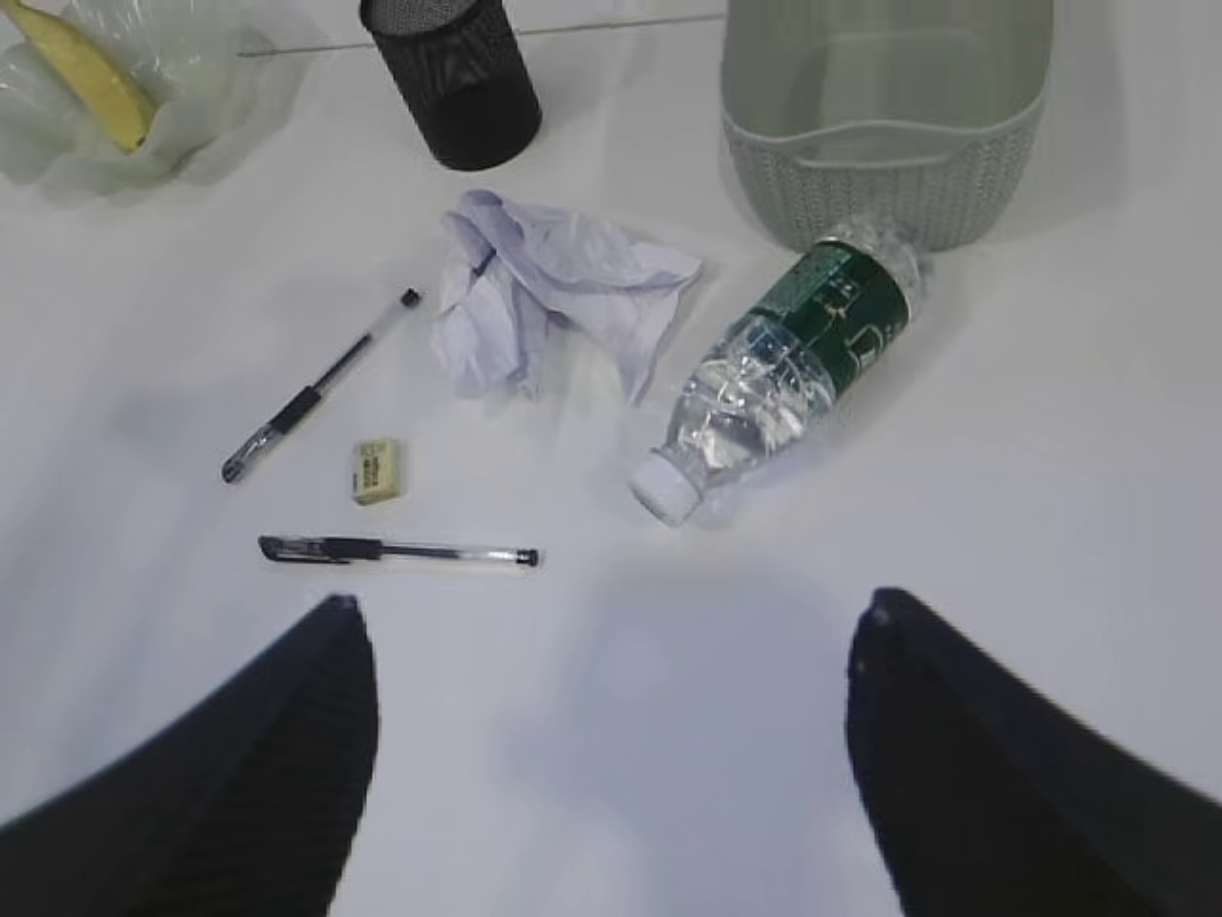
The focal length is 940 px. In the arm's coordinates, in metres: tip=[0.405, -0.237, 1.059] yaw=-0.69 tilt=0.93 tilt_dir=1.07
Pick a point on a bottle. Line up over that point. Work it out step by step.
Bottle: at (791, 358)
Spot straight below the gripper: (775, 814)
Gap right in the image ≈ 0.027 m
Gap up in the image ≈ 0.183 m
Image right, in the arm's axes = (cos(yaw), sin(yaw)) = (cos(-0.69), sin(-0.69)) = (0.771, -0.637)
Image up, in the arm's axes = (-sin(yaw), cos(yaw)) = (0.637, 0.771)
Move = gap right · image right + gap up · image up = 0.027 · (0.771, -0.637) + 0.183 · (0.637, 0.771) = (0.137, 0.124) m
Target = tip + move = (0.405, -0.237) + (0.137, 0.124) = (0.542, -0.113) m
Length of the move = √(0.137² + 0.124²) = 0.185 m
Lined up already (within 0.02 m)? 0.185 ≥ 0.02, so no
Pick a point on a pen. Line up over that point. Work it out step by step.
Pen: at (294, 411)
Spot straight below the gripper: (775, 814)
Gap right in the image ≈ -0.250 m
Gap up in the image ≈ 0.219 m
Image right, in the arm's axes = (cos(yaw), sin(yaw)) = (cos(-0.69), sin(-0.69)) = (0.771, -0.637)
Image up, in the arm's axes = (-sin(yaw), cos(yaw)) = (0.637, 0.771)
Move = gap right · image right + gap up · image up = -0.250 · (0.771, -0.637) + 0.219 · (0.637, 0.771) = (-0.053, 0.328) m
Target = tip + move = (0.405, -0.237) + (-0.053, 0.328) = (0.352, 0.091) m
Length of the move = √((-0.053)² + 0.328²) = 0.332 m
Lined up already (within 0.02 m)? 0.332 ≥ 0.02, so no
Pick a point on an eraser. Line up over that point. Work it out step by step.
Eraser: at (375, 478)
Spot straight below the gripper: (775, 814)
Gap right in the image ≈ -0.191 m
Gap up in the image ≈ 0.167 m
Image right, in the arm's axes = (cos(yaw), sin(yaw)) = (cos(-0.69), sin(-0.69)) = (0.771, -0.637)
Image up, in the arm's axes = (-sin(yaw), cos(yaw)) = (0.637, 0.771)
Move = gap right · image right + gap up · image up = -0.191 · (0.771, -0.637) + 0.167 · (0.637, 0.771) = (-0.041, 0.250) m
Target = tip + move = (0.405, -0.237) + (-0.041, 0.250) = (0.364, 0.013) m
Length of the move = √((-0.041)² + 0.250²) = 0.253 m
Lined up already (within 0.02 m)? 0.253 ≥ 0.02, so no
